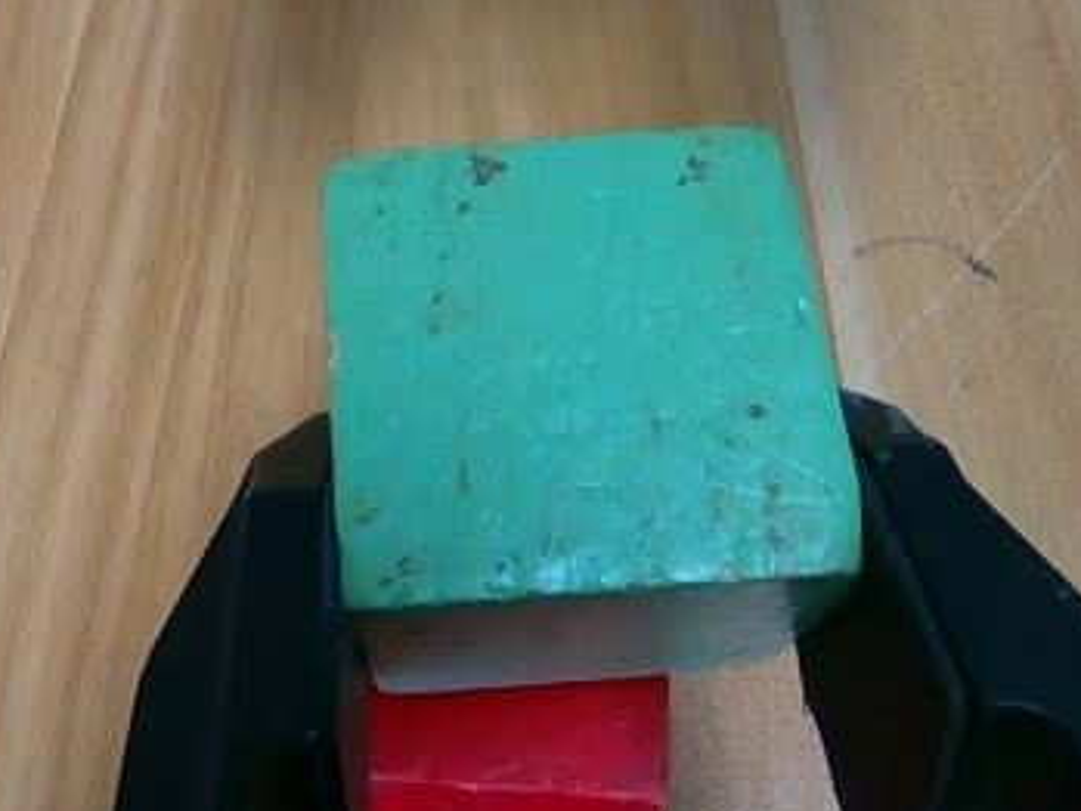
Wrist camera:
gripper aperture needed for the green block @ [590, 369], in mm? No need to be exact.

39

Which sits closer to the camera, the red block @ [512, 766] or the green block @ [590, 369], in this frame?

green block

